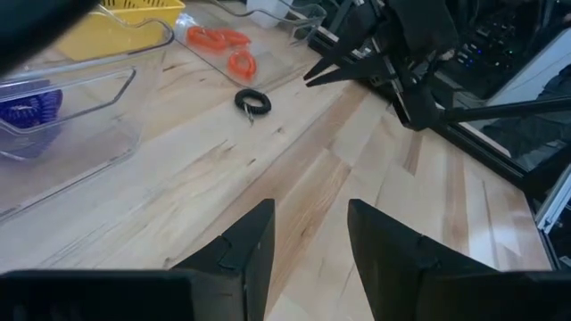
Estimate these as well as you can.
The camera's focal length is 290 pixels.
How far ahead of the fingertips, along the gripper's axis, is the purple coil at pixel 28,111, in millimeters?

About 121 millimeters, forward only.

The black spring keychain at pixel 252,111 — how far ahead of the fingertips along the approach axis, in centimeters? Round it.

Something like 27 centimeters.

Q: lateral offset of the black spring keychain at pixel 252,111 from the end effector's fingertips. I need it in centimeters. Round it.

6 centimeters left to line up with the black spring keychain at pixel 252,111.

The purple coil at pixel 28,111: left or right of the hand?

Left, that's it.

